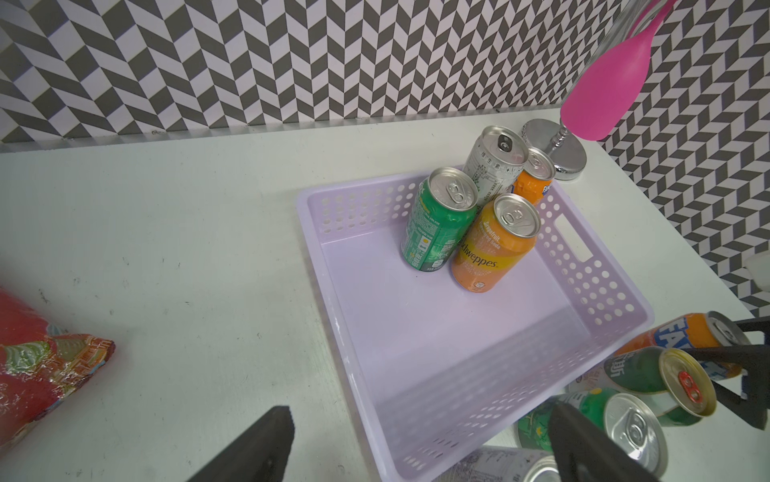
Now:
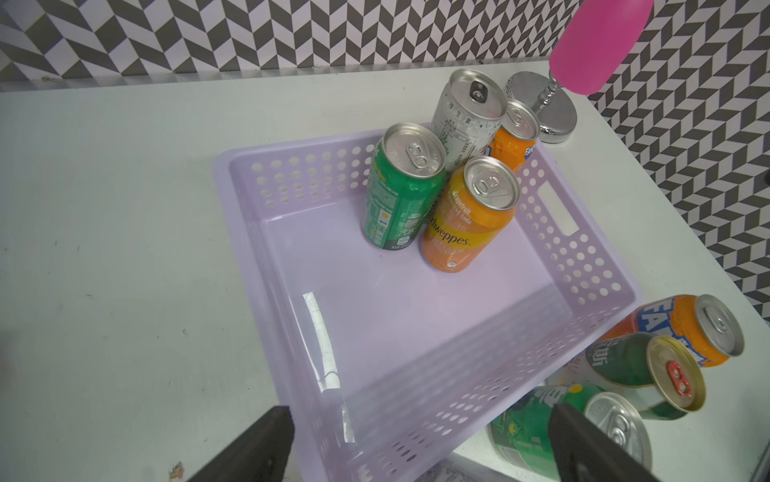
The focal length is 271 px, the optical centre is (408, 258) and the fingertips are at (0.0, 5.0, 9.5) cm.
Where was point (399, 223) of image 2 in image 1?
[436, 248]
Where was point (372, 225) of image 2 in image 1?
[412, 249]
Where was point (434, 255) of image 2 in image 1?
[464, 276]
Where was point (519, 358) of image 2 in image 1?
[542, 371]
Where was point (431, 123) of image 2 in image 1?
[464, 166]
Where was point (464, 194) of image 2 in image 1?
[494, 224]
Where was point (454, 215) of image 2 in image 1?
[485, 241]
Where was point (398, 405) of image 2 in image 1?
[435, 408]
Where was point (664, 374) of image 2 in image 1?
[676, 383]
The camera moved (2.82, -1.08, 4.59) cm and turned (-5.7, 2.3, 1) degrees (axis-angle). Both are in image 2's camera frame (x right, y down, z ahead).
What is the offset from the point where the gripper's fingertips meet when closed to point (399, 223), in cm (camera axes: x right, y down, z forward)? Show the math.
Same point in image 1: (436, 248)
Lens distortion: small
Corrected for the turn = (436, 248) rotated by (5.7, -2.3, -1) degrees = (425, 220)
Shift in x = 425 − 399 = 26 px
Pixels from centre = 425 − 408 = 17 px
Depth = (focal length × move right − pixels from centre × move ahead) / shift = (271 × 2.82 − 17 × 4.59) / 26 = (764.22 − 78.03) / 26 = 686.19 / 26 = 26.4 cm
Right of the camera ≈ -0.9 cm
Down from the camera ≈ -3.2 cm
Offset = (right, down, depth) − fingertips = (-0.9, -3.2, 26.4) − (0.0, 5.0, 9.5) = (-0.9, -8.2, 16.9) cm
Would closing now pinch that exact spot? no
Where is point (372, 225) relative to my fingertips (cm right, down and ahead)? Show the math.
Same point in image 1: (412, 249)
Lens distortion: small
Corrected for the turn = (412, 249) rotated by (5.7, -2.3, -1) degrees = (401, 222)
Shift in x = 401 − 372 = 29 px
Pixels from centre = 401 − 408 = -7 px
Depth = (focal length × move right − pixels from centre × move ahead) / shift = (271 × 2.82 − (-7) × 4.59) / 29 = (764.22 − (-32.13)) / 29 = 796.35 / 29 = 27.5 cm
Right of the camera = (x − centre x) × depth / focal length = (372 − 408) × 27.5 / 271 = -3.7 cm
Down from the camera = (y − centre y) × depth / focal length = (225 − 258) × 27.5 / 271 = -3.3 cm
Offset = (right, down, depth) − fingertips = (-3.7, -3.3, 27.5) − (0.0, 5.0, 9.5) = (-3.7, -8.3, 18.0) cm
Would closing now pinch that exact spot? no
